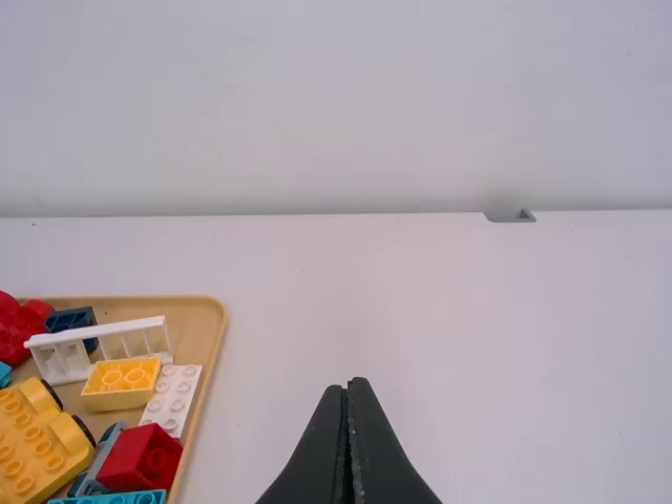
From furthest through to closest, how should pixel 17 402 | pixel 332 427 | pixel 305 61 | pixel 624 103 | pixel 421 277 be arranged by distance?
1. pixel 624 103
2. pixel 305 61
3. pixel 421 277
4. pixel 17 402
5. pixel 332 427

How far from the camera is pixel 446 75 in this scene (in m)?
0.50

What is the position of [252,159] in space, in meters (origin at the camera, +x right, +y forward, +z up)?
(-0.123, 0.546, 0.129)

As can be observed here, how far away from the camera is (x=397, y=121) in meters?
0.53

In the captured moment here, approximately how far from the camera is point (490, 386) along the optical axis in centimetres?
32.6

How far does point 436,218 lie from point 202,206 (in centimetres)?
32.8

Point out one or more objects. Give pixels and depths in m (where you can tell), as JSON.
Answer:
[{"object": "red block", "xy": [140, 458], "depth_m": 0.239}, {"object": "white studded block", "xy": [170, 401], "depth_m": 0.296}, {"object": "smaller yellow block", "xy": [122, 385], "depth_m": 0.295}, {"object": "yellow wheeled block", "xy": [41, 444], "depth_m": 0.256}, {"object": "turquoise block", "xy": [127, 498]}]

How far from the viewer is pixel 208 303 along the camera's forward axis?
0.39 metres

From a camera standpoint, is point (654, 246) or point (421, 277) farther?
point (654, 246)

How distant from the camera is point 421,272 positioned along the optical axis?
1.488ft

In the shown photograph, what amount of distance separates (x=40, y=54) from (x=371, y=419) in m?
0.59

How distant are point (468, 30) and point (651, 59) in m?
0.23

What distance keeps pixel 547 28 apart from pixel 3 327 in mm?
624

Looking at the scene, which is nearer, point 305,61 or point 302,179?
point 305,61

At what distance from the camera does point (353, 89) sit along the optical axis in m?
0.50

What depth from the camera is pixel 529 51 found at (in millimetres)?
487

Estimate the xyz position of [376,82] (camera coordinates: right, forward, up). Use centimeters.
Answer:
(3.8, 49.9, 21.2)

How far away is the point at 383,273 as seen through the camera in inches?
17.83
